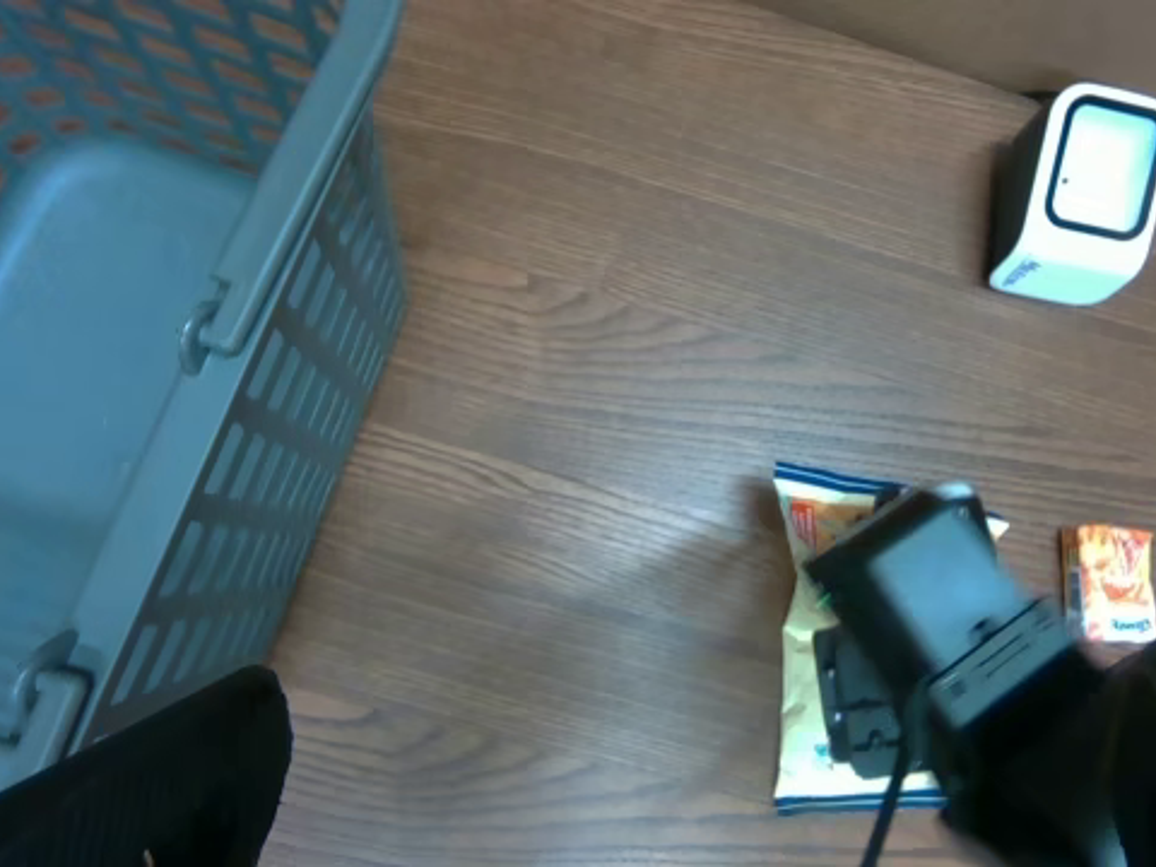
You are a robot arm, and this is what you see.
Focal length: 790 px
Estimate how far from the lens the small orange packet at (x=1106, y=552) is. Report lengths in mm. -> 511 millimeters
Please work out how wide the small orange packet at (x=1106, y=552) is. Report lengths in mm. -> 54 millimeters
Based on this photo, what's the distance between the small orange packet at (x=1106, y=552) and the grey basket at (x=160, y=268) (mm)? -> 624 millimeters
